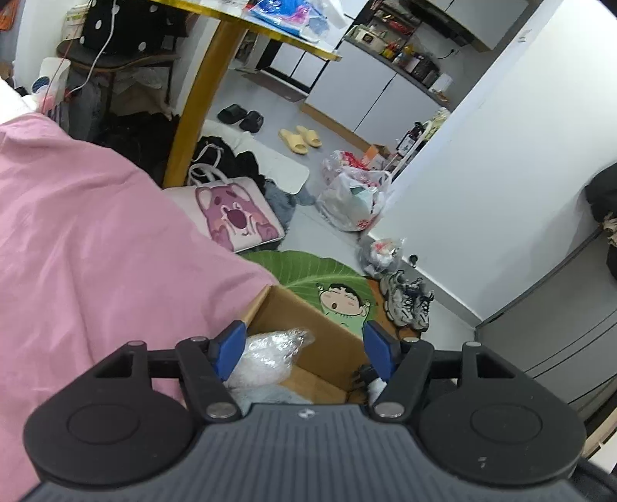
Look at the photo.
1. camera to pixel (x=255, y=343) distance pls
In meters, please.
0.236
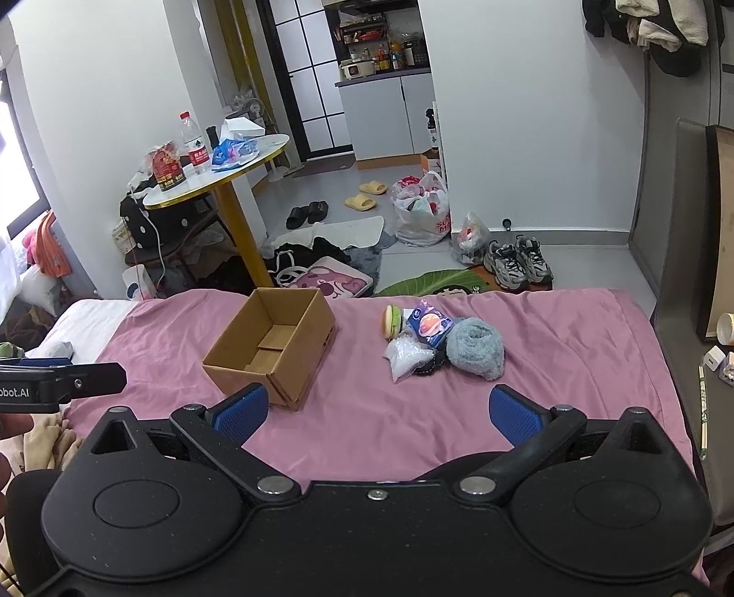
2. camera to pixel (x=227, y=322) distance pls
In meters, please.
0.723
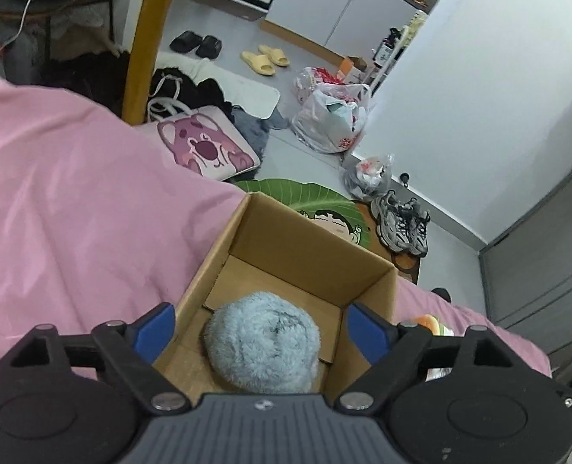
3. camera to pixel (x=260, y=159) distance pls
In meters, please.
1.117
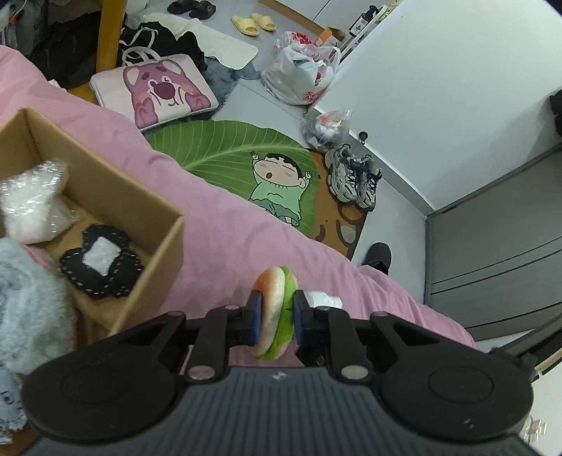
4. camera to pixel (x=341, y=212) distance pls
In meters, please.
0.971
